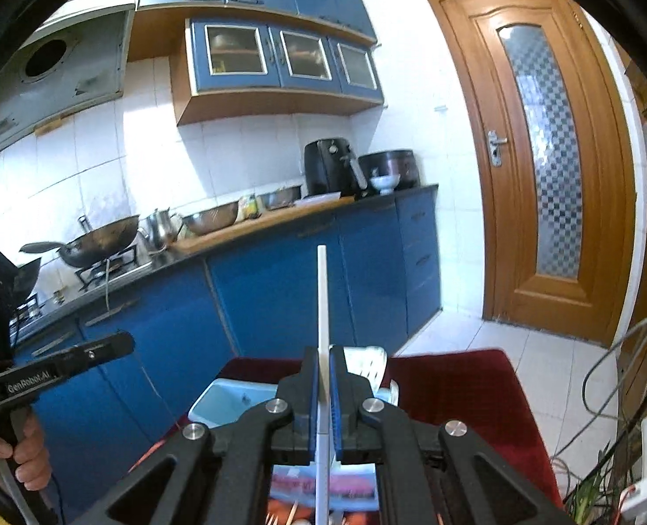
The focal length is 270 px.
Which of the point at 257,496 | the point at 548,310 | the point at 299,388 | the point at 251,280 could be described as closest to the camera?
the point at 257,496

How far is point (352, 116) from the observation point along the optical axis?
1.620 metres

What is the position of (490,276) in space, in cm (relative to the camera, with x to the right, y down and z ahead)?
(93.0, 6.1, 129.4)

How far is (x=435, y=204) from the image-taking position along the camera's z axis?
1.433m

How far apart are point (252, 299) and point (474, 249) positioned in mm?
1215

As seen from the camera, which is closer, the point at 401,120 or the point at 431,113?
the point at 431,113

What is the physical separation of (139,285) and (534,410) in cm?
139.1

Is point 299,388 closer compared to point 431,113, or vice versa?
point 299,388

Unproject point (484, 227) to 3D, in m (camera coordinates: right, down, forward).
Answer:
(0.852, -0.202, 1.247)

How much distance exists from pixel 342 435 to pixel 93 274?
0.938 metres

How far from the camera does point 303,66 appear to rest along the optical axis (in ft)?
3.299

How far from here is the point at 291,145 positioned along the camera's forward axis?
137.8 cm

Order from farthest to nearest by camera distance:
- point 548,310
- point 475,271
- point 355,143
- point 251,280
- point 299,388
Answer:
1. point 355,143
2. point 475,271
3. point 548,310
4. point 251,280
5. point 299,388

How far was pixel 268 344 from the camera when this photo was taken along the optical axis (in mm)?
802

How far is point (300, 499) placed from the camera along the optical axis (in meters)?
0.213

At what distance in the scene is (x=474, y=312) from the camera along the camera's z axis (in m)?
1.442

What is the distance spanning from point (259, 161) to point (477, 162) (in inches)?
43.70

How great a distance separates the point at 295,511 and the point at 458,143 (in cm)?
154.2

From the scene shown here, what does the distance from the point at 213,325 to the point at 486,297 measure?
1408 millimetres

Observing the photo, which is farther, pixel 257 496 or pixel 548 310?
pixel 548 310

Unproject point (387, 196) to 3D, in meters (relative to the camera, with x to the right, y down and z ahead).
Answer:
(0.265, -0.277, 1.086)

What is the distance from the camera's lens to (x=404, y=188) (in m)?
1.297

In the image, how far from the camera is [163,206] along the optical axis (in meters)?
0.987
